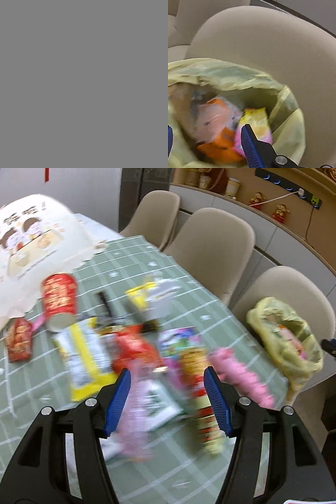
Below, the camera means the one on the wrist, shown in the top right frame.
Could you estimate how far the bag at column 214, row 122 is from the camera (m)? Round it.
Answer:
About 0.22 meters.
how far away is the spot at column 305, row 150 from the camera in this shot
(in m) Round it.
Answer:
The camera is 0.33 meters from the spot at column 305, row 150.
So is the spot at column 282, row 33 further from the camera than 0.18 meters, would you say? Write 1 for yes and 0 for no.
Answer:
1
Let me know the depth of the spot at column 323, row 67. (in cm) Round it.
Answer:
27 centimeters.
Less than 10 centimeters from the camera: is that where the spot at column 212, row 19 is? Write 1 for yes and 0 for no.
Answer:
0
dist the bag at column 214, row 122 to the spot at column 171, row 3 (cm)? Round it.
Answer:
Around 115 centimeters.
